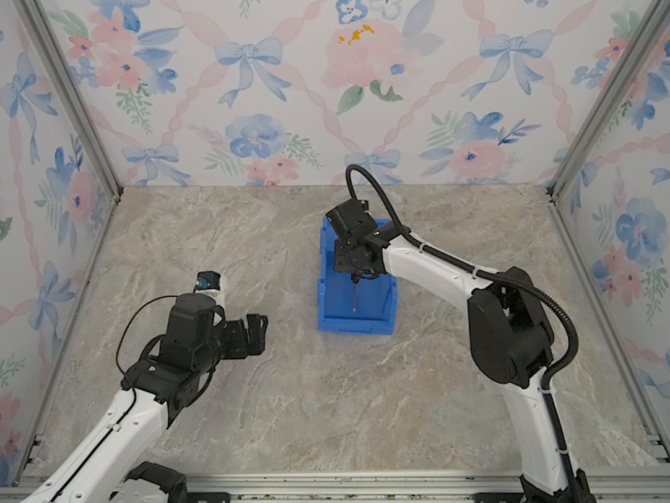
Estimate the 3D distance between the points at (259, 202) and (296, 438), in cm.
59.3
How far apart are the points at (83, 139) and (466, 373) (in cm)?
99.8
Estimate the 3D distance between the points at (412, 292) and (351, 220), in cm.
31.7
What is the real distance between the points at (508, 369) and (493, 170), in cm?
77.3
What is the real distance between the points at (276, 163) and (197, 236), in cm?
27.7
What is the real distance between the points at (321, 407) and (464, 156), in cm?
71.9
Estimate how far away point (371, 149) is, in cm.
117.0
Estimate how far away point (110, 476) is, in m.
0.485
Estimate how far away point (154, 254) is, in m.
1.096
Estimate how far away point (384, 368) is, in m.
0.919
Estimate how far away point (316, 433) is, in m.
0.841
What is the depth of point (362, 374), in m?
0.914
